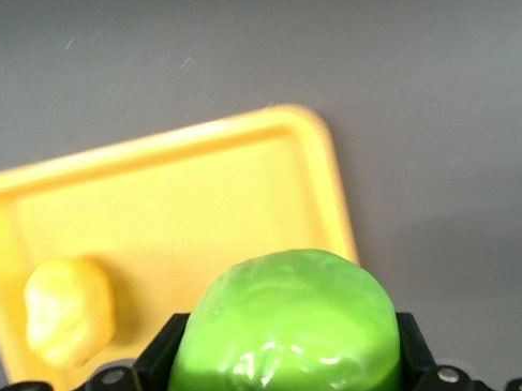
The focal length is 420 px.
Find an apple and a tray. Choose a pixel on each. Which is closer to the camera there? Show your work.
Apple: pixel (288, 341), depth ≈ 10.7 cm
Tray: pixel (192, 198), depth ≈ 37.3 cm
Comparison: 10.7 < 37.3
Closer to the camera: apple
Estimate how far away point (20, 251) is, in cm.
39.0
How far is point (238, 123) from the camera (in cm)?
34.2
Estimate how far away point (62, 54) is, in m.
0.362
